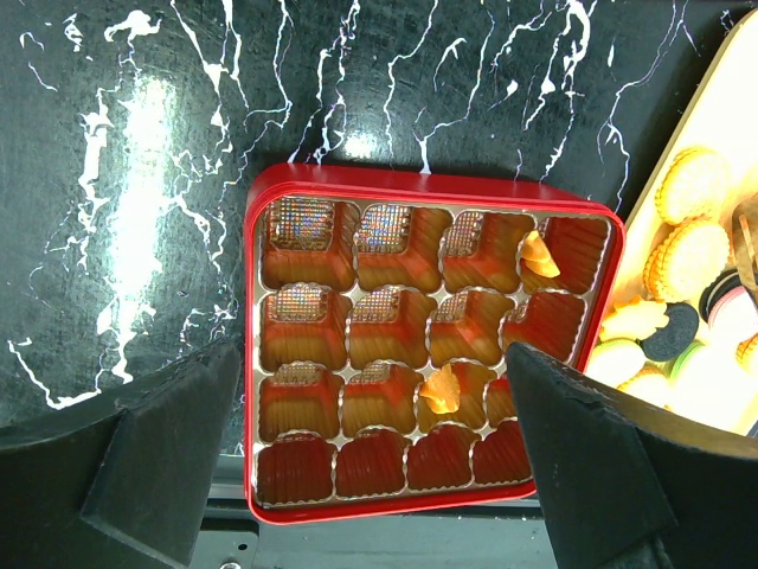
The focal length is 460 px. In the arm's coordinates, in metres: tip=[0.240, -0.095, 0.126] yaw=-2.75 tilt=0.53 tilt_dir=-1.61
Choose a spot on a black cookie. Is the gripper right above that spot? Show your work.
Black cookie: pixel (672, 338)
Spot straight below the gripper: (328, 248)
Error right in the picture ≈ 0.238 m
Error up in the picture ≈ -0.077 m
Picture right, in the arm's axes = (cos(yaw), sin(yaw)) = (cos(-2.75), sin(-2.75)) = (-0.924, -0.382)
Picture up, in the arm's axes = (-sin(yaw), cos(yaw)) = (0.382, -0.924)
Move = error right * picture right + error up * picture up = 0.238 * (-0.924, -0.382) + (-0.077) * (0.382, -0.924) = (-0.249, -0.020) m
Target = tip + move = (0.240, -0.095) + (-0.249, -0.020) = (-0.009, -0.115) m
Length of the move = sqrt((-0.249)^2 + (-0.020)^2) = 0.250 m
Lined up (within 0.02 m)? 0.250 >= 0.02, so no
